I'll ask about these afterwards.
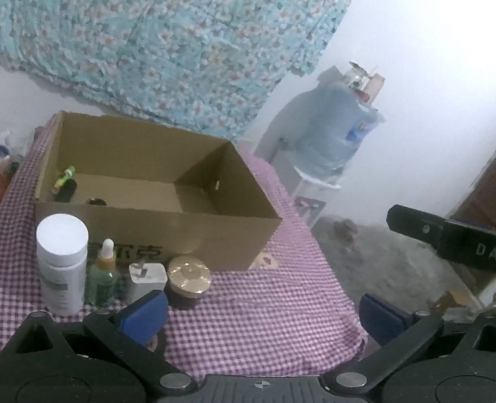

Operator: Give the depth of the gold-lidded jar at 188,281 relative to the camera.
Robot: 0.319 meters.
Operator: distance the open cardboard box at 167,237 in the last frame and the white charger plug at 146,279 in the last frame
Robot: 0.052 meters.
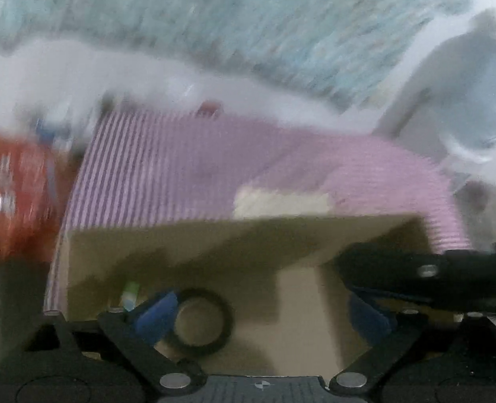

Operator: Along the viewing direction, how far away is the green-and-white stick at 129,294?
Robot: 0.239 meters.
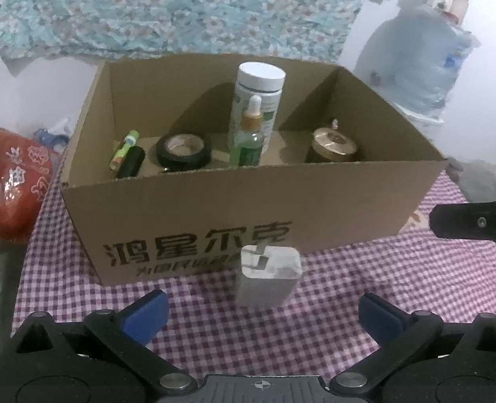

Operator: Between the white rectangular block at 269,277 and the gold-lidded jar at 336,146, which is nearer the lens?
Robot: The white rectangular block.
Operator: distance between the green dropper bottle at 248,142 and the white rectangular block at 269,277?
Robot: 0.135 meters.
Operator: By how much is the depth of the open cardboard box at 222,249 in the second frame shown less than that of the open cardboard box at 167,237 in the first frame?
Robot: 0.086 meters.
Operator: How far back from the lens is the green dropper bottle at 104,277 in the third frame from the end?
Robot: 0.255 meters.
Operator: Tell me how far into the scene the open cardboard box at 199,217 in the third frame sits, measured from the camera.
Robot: 0.179 meters.
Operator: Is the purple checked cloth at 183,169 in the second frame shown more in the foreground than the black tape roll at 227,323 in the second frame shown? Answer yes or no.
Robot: No.
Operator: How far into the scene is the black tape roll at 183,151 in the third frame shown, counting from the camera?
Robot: 0.320 meters.
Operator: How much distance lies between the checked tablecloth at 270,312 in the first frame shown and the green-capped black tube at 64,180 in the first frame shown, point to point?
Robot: 0.353 meters.
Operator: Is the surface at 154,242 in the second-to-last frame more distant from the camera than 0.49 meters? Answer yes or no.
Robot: No.
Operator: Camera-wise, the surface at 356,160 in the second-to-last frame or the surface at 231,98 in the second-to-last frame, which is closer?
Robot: The surface at 356,160 in the second-to-last frame.
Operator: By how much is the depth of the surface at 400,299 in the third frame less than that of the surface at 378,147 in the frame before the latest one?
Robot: 0.201 meters.
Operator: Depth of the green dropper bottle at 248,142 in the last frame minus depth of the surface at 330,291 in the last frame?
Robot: 0.041 meters.
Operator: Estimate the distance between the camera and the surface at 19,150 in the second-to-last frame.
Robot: 0.557 meters.
